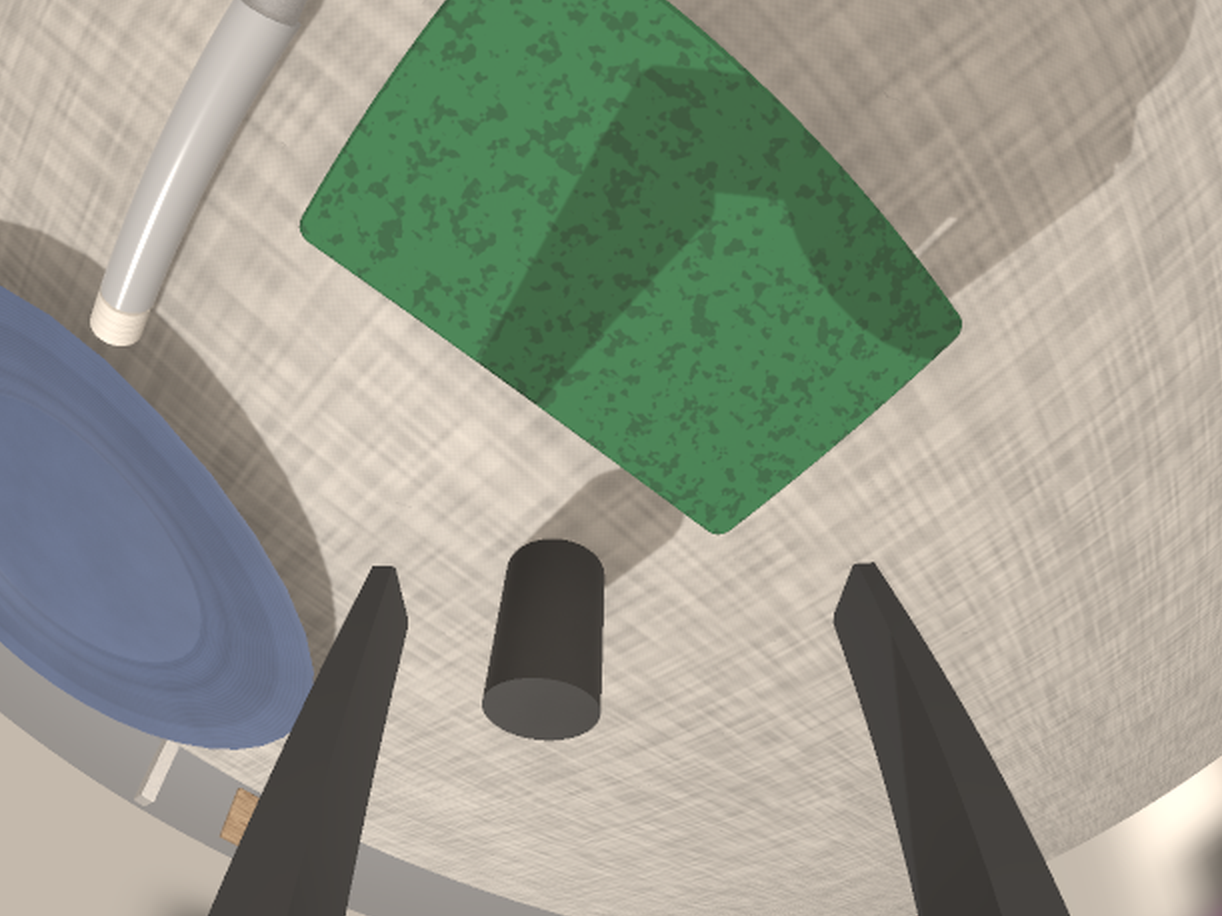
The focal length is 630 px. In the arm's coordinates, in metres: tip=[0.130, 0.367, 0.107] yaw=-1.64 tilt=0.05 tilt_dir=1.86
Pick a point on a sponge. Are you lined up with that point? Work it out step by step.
Sponge: pixel (631, 237)
Going straight down, the gripper lands at: (623, 408)
Offset right in the picture: about -0.002 m
Offset up in the picture: about 0.054 m
Picture right, in the arm's axes = (cos(yaw), sin(yaw)) = (cos(-1.64), sin(-1.64)) = (-0.069, -0.998)
Picture up, in the arm's axes = (-sin(yaw), cos(yaw)) = (0.998, -0.069)
Move = offset right * picture right + offset up * picture up = -0.002 * (-0.069, -0.998) + 0.054 * (0.998, -0.069) = (0.054, -0.002) m
Goal = tip + move = (0.130, 0.367) + (0.054, -0.002) = (0.184, 0.365) m
Length of the move = sqrt(0.054^2 + (-0.002)^2) = 0.054 m
Lined up (within 0.02 m)? 0.054 >= 0.02, so no
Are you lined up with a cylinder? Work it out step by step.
Cylinder: pixel (549, 643)
Going straight down, the gripper lands at: (623, 408)
Offset right in the picture: about -0.017 m
Offset up in the picture: about -0.045 m
Picture right, in the arm's axes = (cos(yaw), sin(yaw)) = (cos(-1.64), sin(-1.64)) = (-0.069, -0.998)
Picture up, in the arm's axes = (-sin(yaw), cos(yaw)) = (0.998, -0.069)
Move = offset right * picture right + offset up * picture up = -0.017 * (-0.069, -0.998) + (-0.045) * (0.998, -0.069) = (-0.044, 0.020) m
Goal = tip + move = (0.130, 0.367) + (-0.044, 0.020) = (0.086, 0.387) m
Length of the move = sqrt((-0.044)^2 + 0.020^2) = 0.048 m
Lined up (within 0.02 m)? 0.048 >= 0.02, so no
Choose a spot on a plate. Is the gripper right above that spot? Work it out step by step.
Plate: pixel (77, 517)
Going straight down, the gripper lands at: (623, 408)
Offset right in the picture: about -0.210 m
Offset up in the picture: about -0.050 m
Picture right, in the arm's axes = (cos(yaw), sin(yaw)) = (cos(-1.64), sin(-1.64)) = (-0.069, -0.998)
Picture up, in the arm's axes = (-sin(yaw), cos(yaw)) = (0.998, -0.069)
Move = offset right * picture right + offset up * picture up = -0.210 * (-0.069, -0.998) + (-0.050) * (0.998, -0.069) = (-0.035, 0.213) m
Goal = tip + move = (0.130, 0.367) + (-0.035, 0.213) = (0.095, 0.580) m
Length of the move = sqrt((-0.035)^2 + 0.213^2) = 0.216 m
Lined up (within 0.02 m)? 0.216 >= 0.02, so no
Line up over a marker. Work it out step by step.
Marker: pixel (195, 147)
Going straight down, the gripper lands at: (623, 408)
Offset right in the picture: about -0.095 m
Offset up in the picture: about 0.076 m
Picture right, in the arm's axes = (cos(yaw), sin(yaw)) = (cos(-1.64), sin(-1.64)) = (-0.069, -0.998)
Picture up, in the arm's axes = (-sin(yaw), cos(yaw)) = (0.998, -0.069)
Move = offset right * picture right + offset up * picture up = -0.095 * (-0.069, -0.998) + 0.076 * (0.998, -0.069) = (0.082, 0.090) m
Goal = tip + move = (0.130, 0.367) + (0.082, 0.090) = (0.212, 0.457) m
Length of the move = sqrt(0.082^2 + 0.090^2) = 0.122 m
Already lined up (within 0.02 m)? 0.122 >= 0.02, so no
